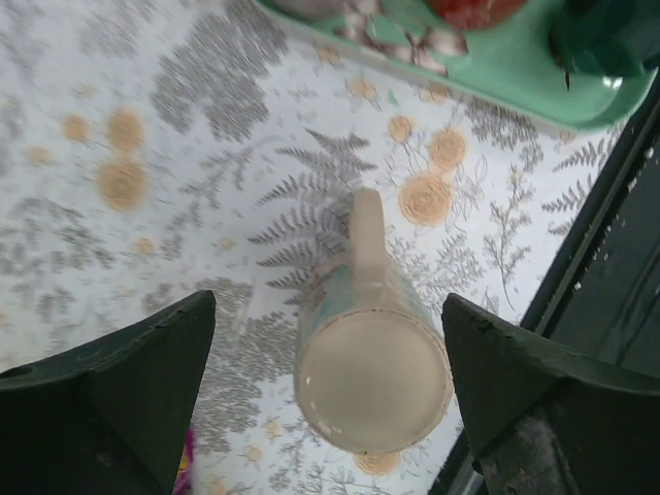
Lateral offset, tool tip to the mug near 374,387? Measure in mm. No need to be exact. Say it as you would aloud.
Right: twenty-two millimetres.
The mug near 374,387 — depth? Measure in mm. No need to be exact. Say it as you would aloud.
One hundred eighty-six millimetres.
